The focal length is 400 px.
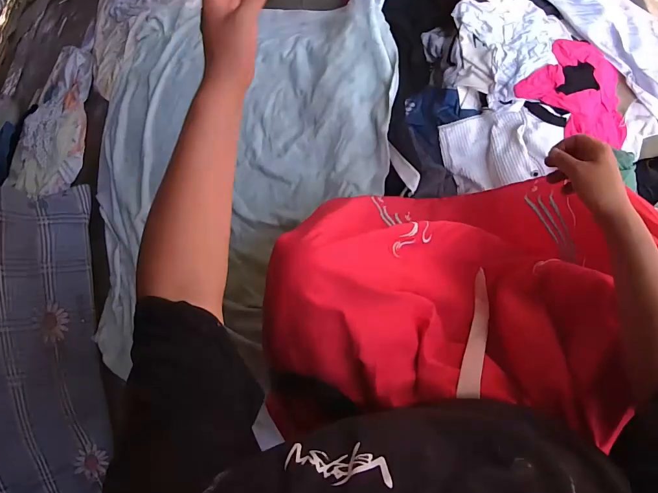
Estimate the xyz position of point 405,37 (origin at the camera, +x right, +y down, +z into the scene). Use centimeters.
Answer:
(19.5, -56.4, 95.2)

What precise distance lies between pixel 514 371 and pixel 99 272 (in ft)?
4.84

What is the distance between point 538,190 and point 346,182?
491 mm

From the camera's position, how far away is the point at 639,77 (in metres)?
0.66

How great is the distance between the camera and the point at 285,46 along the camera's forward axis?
114.4 centimetres

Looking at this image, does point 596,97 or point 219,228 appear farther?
point 596,97

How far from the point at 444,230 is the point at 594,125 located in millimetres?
464

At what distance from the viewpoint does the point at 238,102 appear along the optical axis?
375 millimetres

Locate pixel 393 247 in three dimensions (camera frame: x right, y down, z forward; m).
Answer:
(0.101, 0.003, 0.619)

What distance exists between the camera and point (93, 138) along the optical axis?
5.062 ft

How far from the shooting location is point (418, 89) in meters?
1.00

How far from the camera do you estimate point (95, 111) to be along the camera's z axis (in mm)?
1576

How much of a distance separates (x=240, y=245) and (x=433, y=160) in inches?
23.95

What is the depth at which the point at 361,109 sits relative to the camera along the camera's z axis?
99.2 centimetres

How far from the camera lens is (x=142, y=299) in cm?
36.3

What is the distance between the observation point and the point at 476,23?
2.623 feet

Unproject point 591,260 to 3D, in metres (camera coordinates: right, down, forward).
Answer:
(0.434, 0.035, 0.560)

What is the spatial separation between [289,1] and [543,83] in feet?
3.27

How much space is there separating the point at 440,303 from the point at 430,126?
0.51 metres
